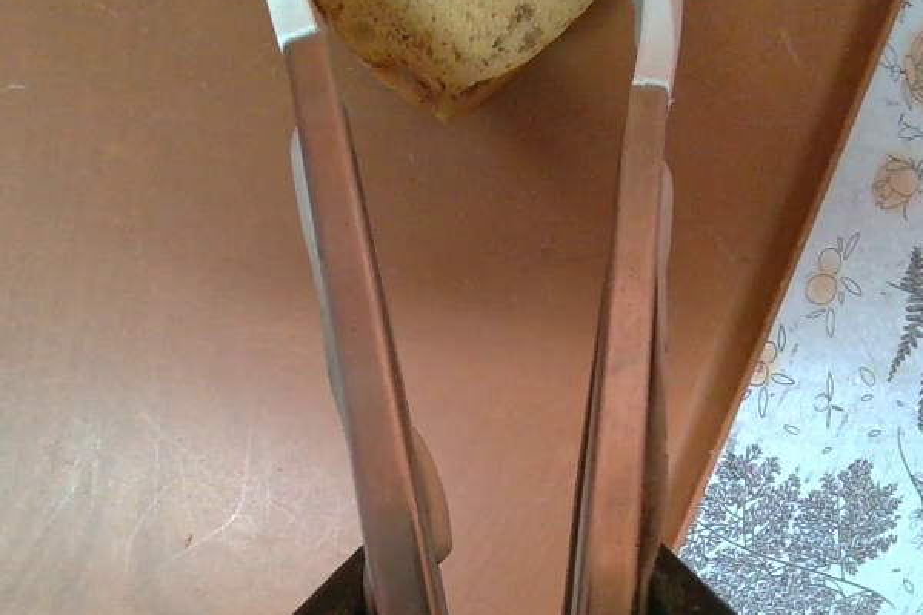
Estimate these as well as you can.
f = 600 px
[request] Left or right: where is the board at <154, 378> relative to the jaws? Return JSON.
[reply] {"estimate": "left"}
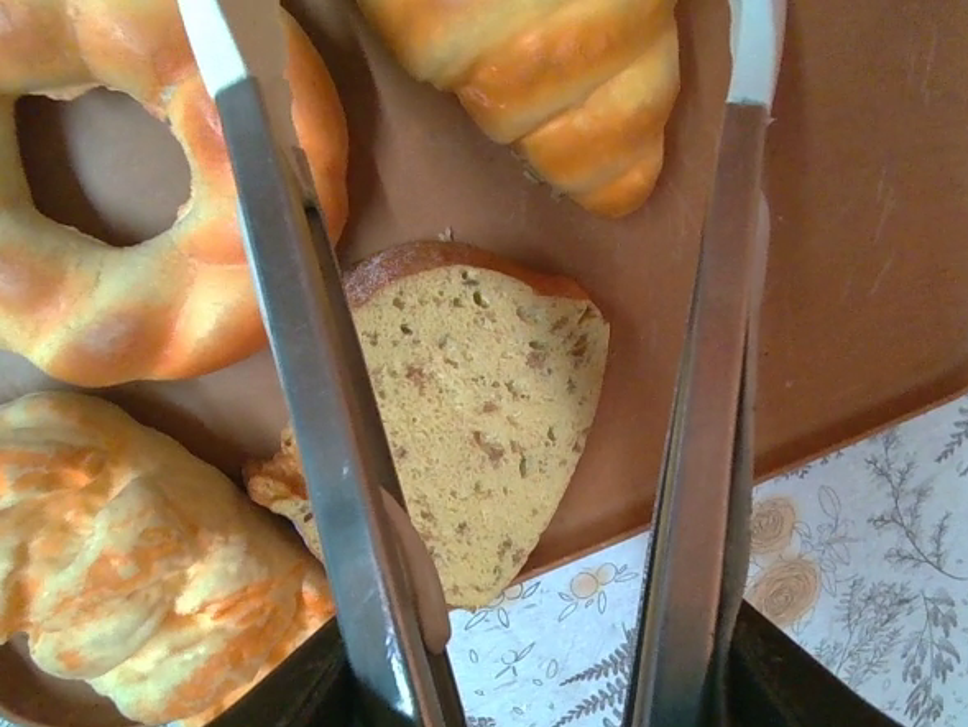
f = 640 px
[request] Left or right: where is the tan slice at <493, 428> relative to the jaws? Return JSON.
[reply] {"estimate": "left"}
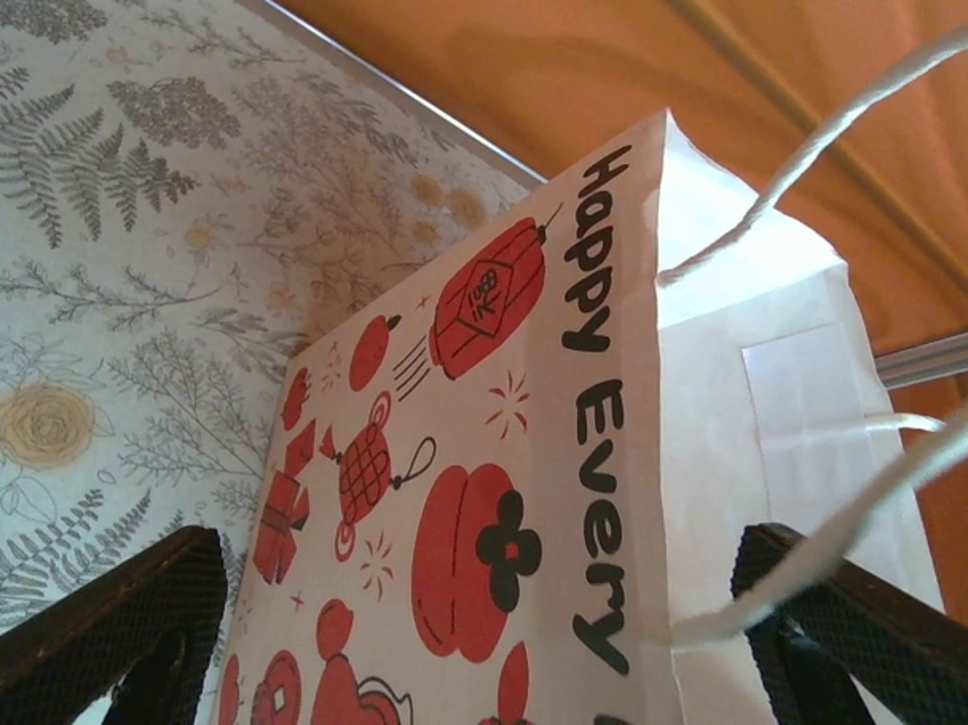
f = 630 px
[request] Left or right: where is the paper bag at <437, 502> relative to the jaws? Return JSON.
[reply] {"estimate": "left"}
